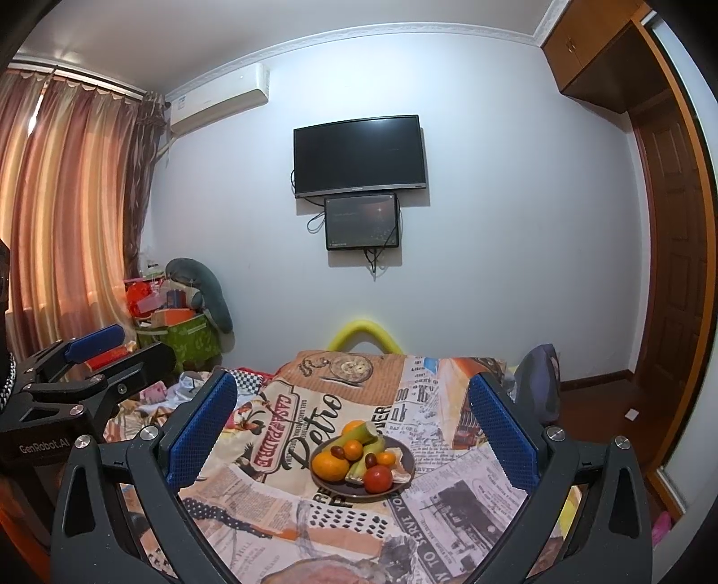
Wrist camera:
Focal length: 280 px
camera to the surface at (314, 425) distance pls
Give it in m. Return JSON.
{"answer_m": 0.59}
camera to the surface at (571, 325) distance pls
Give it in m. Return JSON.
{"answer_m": 1.34}
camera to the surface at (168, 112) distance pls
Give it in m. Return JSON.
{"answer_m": 1.57}
